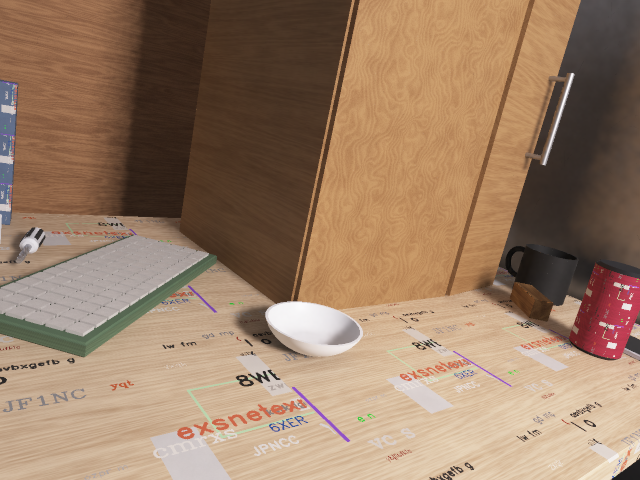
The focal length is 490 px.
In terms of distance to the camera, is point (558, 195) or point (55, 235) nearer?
point (55, 235)

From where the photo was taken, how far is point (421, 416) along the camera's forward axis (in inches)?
16.98

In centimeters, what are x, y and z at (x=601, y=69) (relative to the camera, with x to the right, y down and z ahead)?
(51.9, -31.4, 90.9)

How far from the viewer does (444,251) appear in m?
0.736

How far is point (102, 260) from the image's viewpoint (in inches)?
22.91

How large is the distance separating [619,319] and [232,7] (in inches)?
26.12

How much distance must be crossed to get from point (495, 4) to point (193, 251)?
0.512 m

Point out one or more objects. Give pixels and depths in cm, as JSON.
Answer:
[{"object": "block", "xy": [531, 301], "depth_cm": 75.9}, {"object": "can", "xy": [607, 310], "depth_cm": 63.8}]

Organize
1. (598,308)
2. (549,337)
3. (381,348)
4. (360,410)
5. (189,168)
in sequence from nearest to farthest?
(360,410) → (381,348) → (598,308) → (549,337) → (189,168)

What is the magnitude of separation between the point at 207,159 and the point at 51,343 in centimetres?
39.4

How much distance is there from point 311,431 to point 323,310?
0.629 feet

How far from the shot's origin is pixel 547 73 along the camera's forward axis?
0.770 meters

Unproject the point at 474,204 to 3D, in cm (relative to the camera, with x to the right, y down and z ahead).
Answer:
(23.1, -5.3, 73.9)

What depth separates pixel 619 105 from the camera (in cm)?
88.6

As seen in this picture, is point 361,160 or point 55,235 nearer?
point 361,160

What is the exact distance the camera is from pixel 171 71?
3.357 ft

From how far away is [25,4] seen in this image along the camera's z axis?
844 millimetres

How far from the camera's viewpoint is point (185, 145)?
1.092 metres
